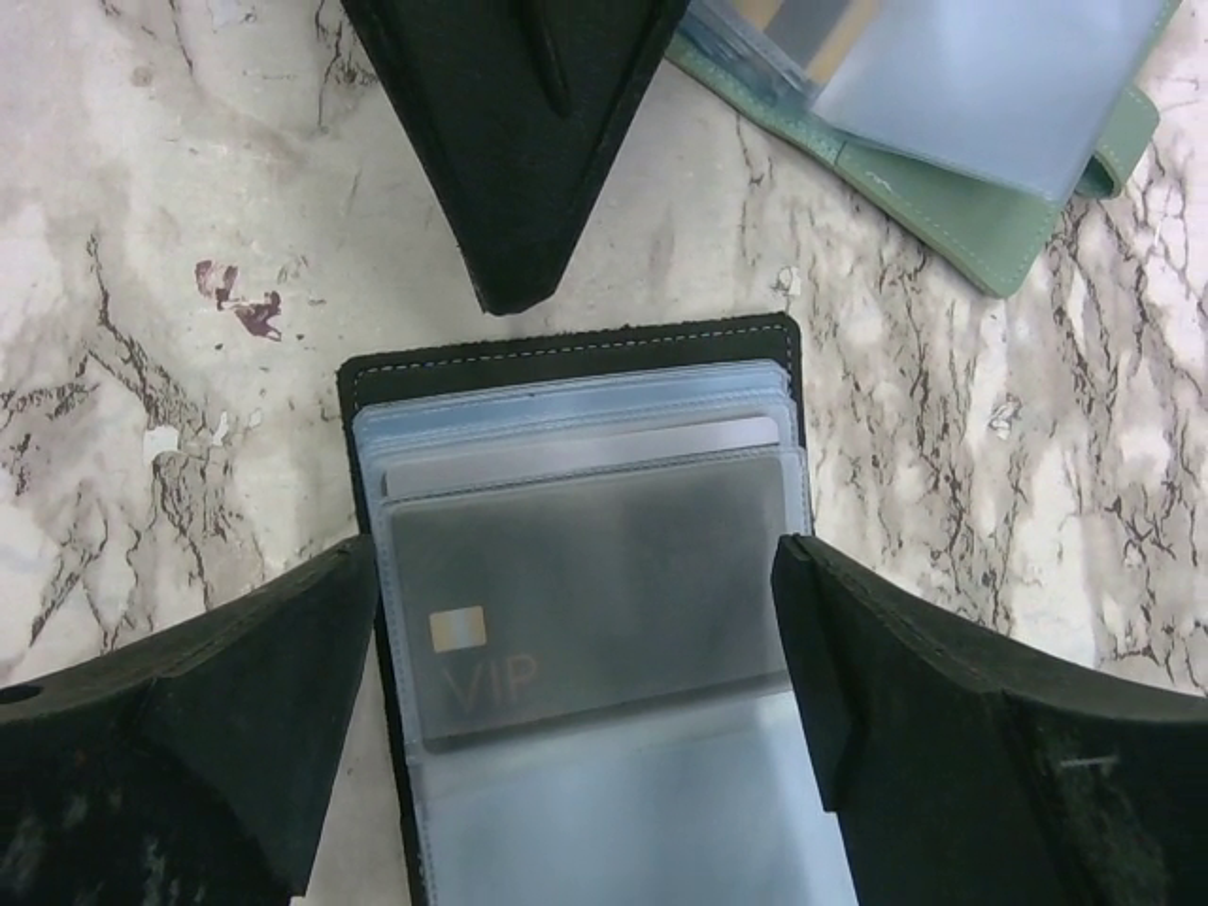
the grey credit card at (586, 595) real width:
2.0 inches
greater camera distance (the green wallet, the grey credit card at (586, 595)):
The green wallet
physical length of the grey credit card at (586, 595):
3.1 inches
